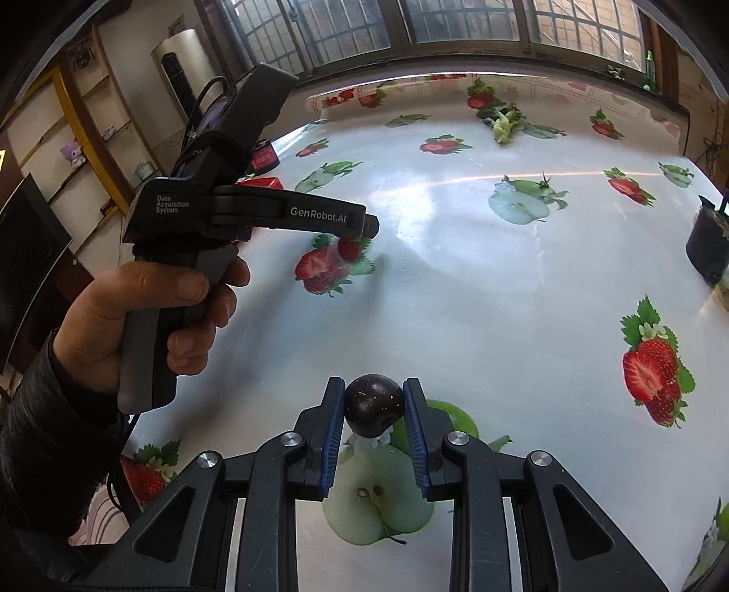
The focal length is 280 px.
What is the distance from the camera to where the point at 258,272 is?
25.9 cm

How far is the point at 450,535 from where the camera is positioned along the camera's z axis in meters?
0.099

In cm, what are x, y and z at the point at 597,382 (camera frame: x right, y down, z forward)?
(13.1, 4.0, 12.0)

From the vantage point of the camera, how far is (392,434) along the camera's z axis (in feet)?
0.459

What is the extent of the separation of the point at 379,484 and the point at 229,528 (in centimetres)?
8.8

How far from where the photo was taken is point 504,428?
0.125 metres

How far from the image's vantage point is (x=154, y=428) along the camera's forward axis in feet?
0.574

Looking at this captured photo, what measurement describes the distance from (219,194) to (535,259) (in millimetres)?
209

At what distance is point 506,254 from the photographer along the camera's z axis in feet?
0.634

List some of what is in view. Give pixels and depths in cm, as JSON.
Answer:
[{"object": "dark purple plum", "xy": [374, 403], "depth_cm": 10.9}]

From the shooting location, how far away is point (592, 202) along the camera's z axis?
20.7 cm

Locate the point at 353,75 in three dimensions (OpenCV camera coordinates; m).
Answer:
(-0.100, -1.298, 1.115)

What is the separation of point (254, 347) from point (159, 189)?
5.53 inches

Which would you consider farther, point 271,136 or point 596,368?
point 271,136

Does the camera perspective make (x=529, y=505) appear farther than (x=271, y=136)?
No

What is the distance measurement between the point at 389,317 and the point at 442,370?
0.052 meters

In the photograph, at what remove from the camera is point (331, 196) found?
31.4 centimetres

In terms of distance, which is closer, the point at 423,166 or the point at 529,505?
the point at 529,505
